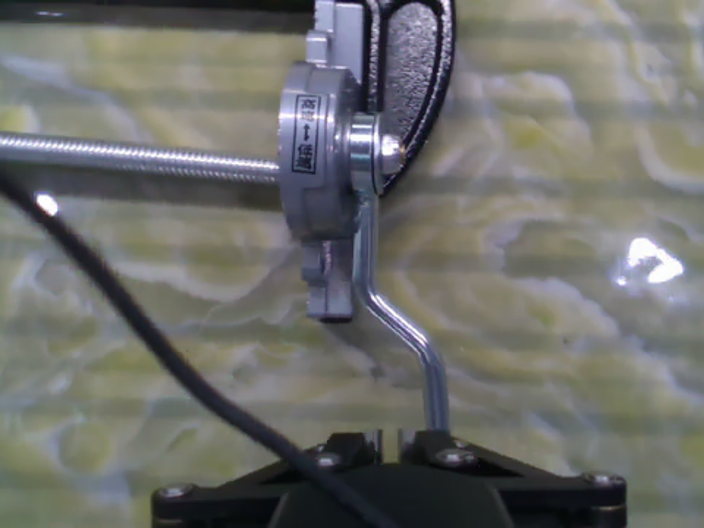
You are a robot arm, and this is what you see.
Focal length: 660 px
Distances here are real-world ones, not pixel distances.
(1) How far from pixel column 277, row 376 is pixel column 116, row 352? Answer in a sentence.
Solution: The distance separating pixel column 116, row 352 and pixel column 277, row 376 is roughly 0.084 m.
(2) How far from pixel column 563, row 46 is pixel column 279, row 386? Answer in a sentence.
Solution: The distance separating pixel column 279, row 386 and pixel column 563, row 46 is roughly 0.227 m.
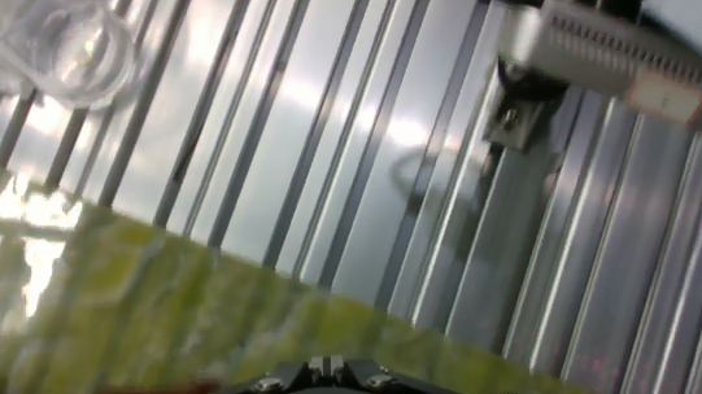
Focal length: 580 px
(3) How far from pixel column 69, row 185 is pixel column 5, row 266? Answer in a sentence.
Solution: The distance separating pixel column 5, row 266 and pixel column 69, row 185 is roughly 0.068 m.
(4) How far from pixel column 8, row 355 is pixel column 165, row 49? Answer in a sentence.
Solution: The distance separating pixel column 165, row 49 and pixel column 8, row 355 is roughly 0.233 m.
